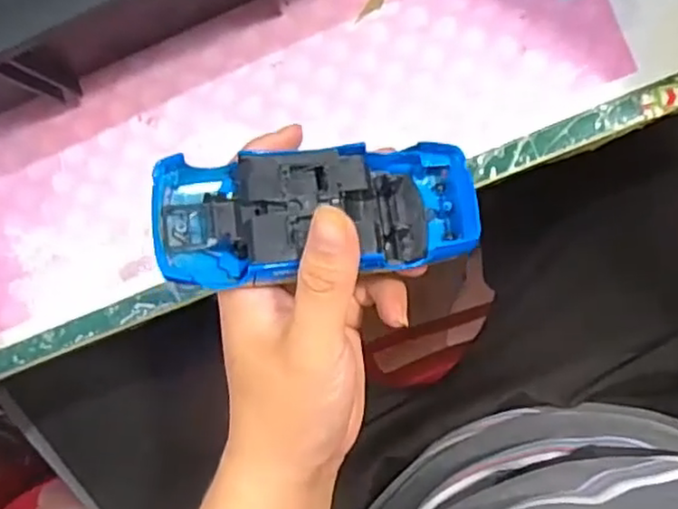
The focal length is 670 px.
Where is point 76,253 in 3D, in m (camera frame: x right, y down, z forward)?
(-0.146, -0.001, 0.373)

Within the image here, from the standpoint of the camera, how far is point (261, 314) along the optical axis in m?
0.280

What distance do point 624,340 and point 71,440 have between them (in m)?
0.401

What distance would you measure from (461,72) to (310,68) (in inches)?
3.16

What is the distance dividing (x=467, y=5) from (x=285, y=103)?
4.31 inches

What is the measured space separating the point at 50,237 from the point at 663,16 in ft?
1.145

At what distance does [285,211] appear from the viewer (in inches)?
10.47

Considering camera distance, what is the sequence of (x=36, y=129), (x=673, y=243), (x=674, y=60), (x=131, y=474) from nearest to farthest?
(x=674, y=60) < (x=36, y=129) < (x=673, y=243) < (x=131, y=474)

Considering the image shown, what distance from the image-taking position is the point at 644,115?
1.120 ft

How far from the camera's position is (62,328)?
0.370m

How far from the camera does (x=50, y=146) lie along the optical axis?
376 millimetres

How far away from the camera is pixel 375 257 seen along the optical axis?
0.269 metres

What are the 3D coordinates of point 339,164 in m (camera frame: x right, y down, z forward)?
(0.000, -0.037, 0.278)

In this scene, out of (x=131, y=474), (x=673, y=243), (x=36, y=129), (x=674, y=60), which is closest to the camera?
(x=674, y=60)

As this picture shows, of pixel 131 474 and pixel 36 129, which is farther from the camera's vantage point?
pixel 131 474

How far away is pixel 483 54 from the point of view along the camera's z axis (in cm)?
35.1

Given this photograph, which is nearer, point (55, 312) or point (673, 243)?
point (55, 312)

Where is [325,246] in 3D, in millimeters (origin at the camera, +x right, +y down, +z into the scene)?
(-5, -3, 241)

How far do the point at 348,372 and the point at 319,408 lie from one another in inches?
0.87

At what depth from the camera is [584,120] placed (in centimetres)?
34.4

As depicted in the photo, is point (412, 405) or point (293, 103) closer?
point (293, 103)

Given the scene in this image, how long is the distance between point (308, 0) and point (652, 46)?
7.16 inches

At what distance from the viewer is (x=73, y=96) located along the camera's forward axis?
0.374m
